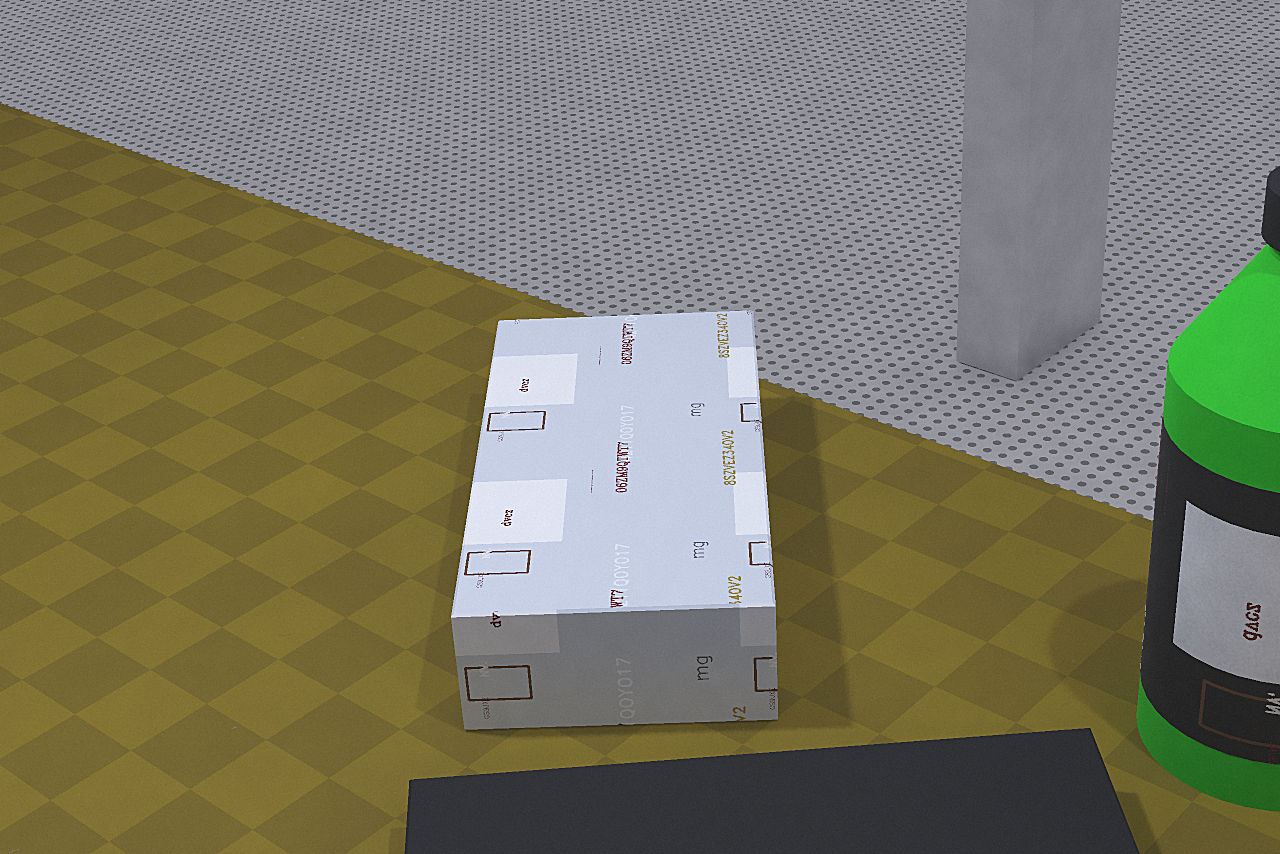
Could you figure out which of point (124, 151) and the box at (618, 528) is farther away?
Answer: point (124, 151)
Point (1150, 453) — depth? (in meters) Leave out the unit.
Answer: 2.25
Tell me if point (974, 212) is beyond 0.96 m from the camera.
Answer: Yes
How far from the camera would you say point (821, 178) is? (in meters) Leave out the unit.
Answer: 2.94
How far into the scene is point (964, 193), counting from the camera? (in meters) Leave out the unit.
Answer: 2.33
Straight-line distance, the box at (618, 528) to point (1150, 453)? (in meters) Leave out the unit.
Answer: 1.77
